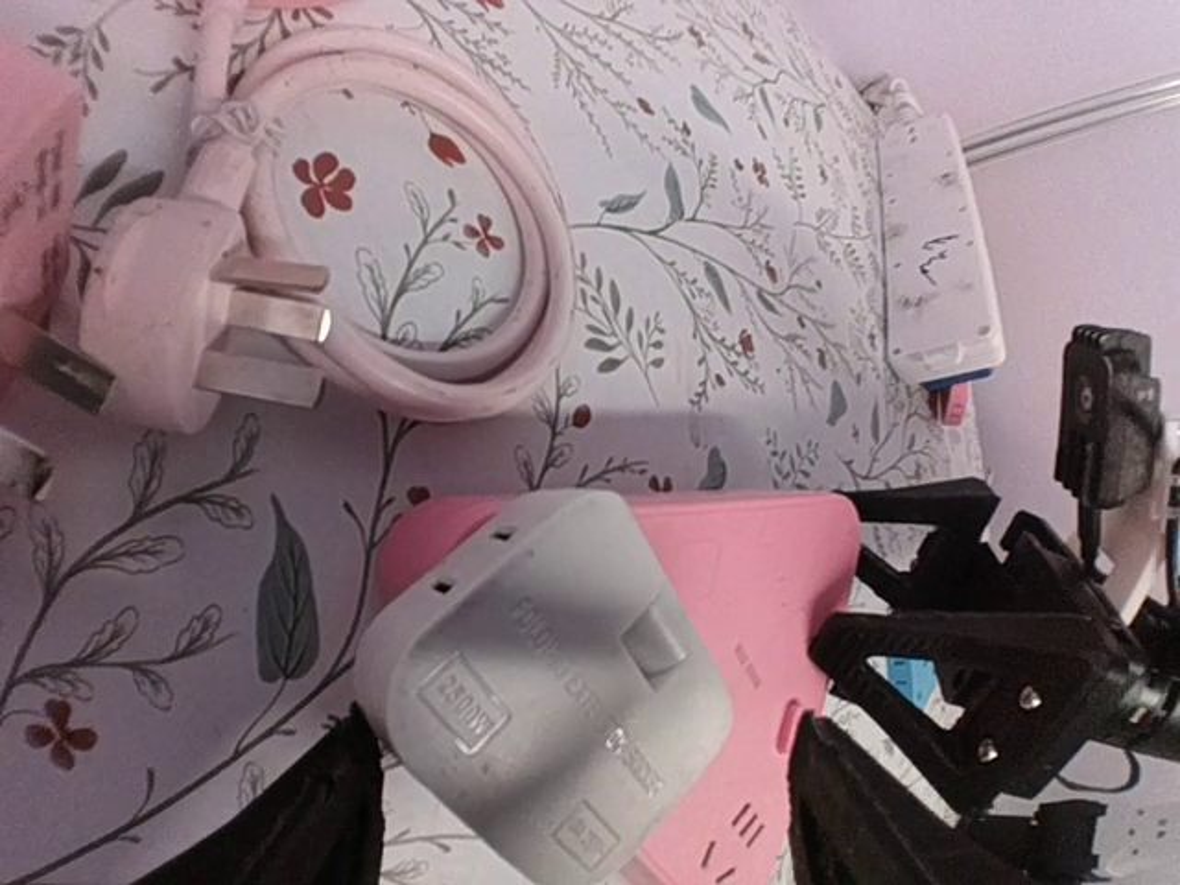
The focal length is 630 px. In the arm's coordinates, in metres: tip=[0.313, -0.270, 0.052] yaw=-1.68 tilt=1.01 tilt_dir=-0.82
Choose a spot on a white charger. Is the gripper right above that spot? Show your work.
White charger: at (539, 681)
Where the gripper would land: (587, 753)
Gap right in the picture: about -0.011 m
Gap up in the picture: about 0.014 m
Picture right, in the arm's axes = (cos(yaw), sin(yaw)) = (cos(-1.68), sin(-1.68)) = (-0.109, -0.994)
Picture up, in the arm's axes = (-sin(yaw), cos(yaw)) = (0.994, -0.109)
Move = gap right * picture right + gap up * picture up = -0.011 * (-0.109, -0.994) + 0.014 * (0.994, -0.109) = (0.015, 0.009) m
Target = tip + move = (0.313, -0.270) + (0.015, 0.009) = (0.328, -0.261) m
Length of the move = sqrt(0.015^2 + 0.009^2) = 0.017 m
Lined up (within 0.02 m)? 0.017 < 0.02, so yes
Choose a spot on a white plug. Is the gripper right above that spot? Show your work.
White plug: at (174, 281)
Where the gripper would land: (587, 753)
Gap right in the picture: about -0.068 m
Gap up in the picture: about 0.066 m
Picture right, in the arm's axes = (cos(yaw), sin(yaw)) = (cos(-1.68), sin(-1.68)) = (-0.109, -0.994)
Picture up, in the arm's axes = (-sin(yaw), cos(yaw)) = (0.994, -0.109)
Move = gap right * picture right + gap up * picture up = -0.068 * (-0.109, -0.994) + 0.066 * (0.994, -0.109) = (0.073, 0.060) m
Target = tip + move = (0.313, -0.270) + (0.073, 0.060) = (0.386, -0.210) m
Length of the move = sqrt(0.073^2 + 0.060^2) = 0.094 m
Lined up (within 0.02 m)? 0.094 >= 0.02, so no
